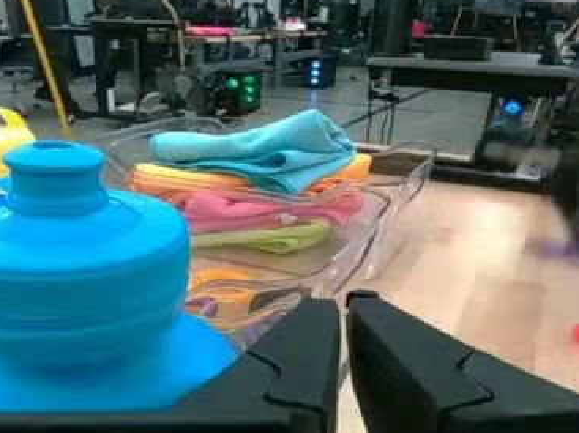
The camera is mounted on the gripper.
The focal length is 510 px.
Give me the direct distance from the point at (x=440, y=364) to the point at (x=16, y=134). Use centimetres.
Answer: 19.4 cm
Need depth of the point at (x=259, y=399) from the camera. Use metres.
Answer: 0.060 m
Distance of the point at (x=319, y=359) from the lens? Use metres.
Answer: 0.071 m
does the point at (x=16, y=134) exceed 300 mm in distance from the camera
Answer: no
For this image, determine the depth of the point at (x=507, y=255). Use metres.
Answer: 0.426 m
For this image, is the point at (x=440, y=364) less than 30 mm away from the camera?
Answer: no
